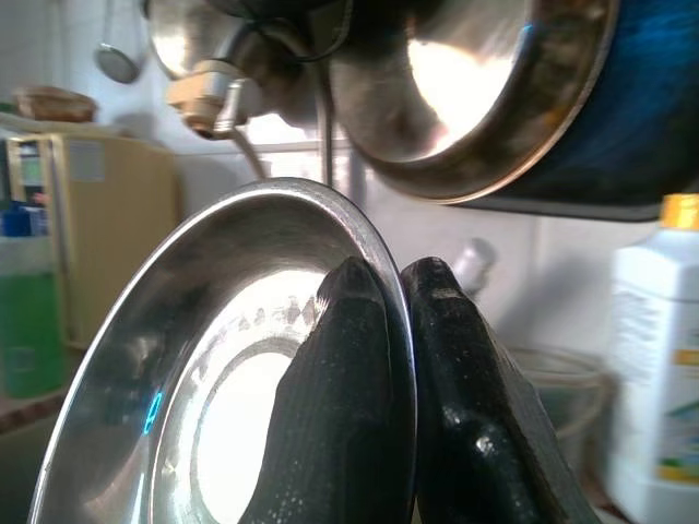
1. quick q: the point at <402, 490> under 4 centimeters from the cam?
No
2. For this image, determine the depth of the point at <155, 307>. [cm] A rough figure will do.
17 centimeters.
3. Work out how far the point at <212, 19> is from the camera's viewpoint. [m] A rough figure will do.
0.43 meters.
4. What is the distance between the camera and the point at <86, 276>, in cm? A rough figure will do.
Its depth is about 52 centimeters.
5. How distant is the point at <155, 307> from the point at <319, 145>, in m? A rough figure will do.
About 0.34 meters, straight-line.
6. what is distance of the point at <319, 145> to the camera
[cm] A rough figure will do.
Somewhere near 48 centimeters.
